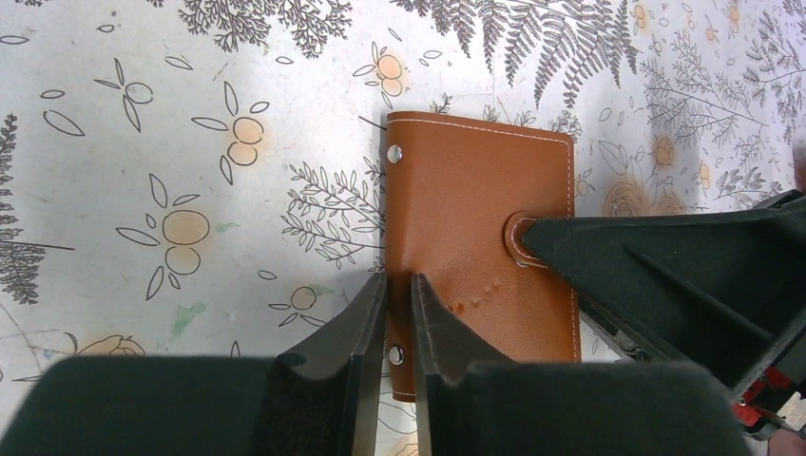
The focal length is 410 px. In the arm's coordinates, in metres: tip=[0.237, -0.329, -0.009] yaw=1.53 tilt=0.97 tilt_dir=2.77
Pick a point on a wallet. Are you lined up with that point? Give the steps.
Wallet: pixel (479, 173)
Going straight down, the gripper lands at: (391, 282)
Offset right in the image ≈ 0.030 m
Offset up in the image ≈ 0.041 m
Image right, in the arm's axes = (cos(yaw), sin(yaw)) = (cos(1.53), sin(1.53)) = (0.041, 0.999)
Image up, in the arm's axes = (-sin(yaw), cos(yaw)) = (-0.999, 0.041)
Move = offset right × image right + offset up × image up = 0.030 × (0.041, 0.999) + 0.041 × (-0.999, 0.041) = (-0.040, 0.032) m
New position = tip + move = (0.237, -0.329) + (-0.040, 0.032) = (0.197, -0.297) m
Distance to move = √((-0.040)² + 0.032²) = 0.051 m
Lined up (within 0.02 m)? 0.051 ≥ 0.02, so no
